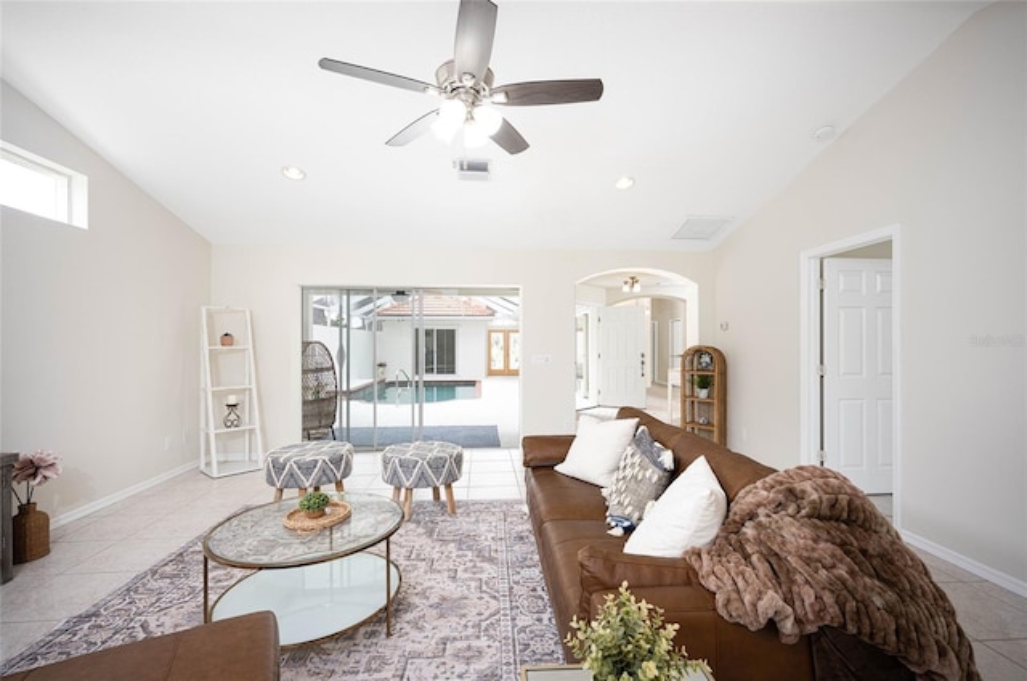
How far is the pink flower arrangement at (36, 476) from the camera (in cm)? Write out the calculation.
Opposite edges: (30, 452), (30, 504)
Physical size ≈ 31.1 cm
Size in the image = 504 - 452 = 52 px
Focal length ≈ 410 px
Depth = focal length * physical size / size in the image = 410 * 31.1 / 52 = 245.2 cm
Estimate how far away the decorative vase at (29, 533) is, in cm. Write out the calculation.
Opposite edges: (31, 502), (31, 562)
Physical size ≈ 35.4 cm
Size in the image = 562 - 502 = 60 px
Depth = focal length * physical size / size in the image = 410 * 35.4 / 60 = 241.9 cm
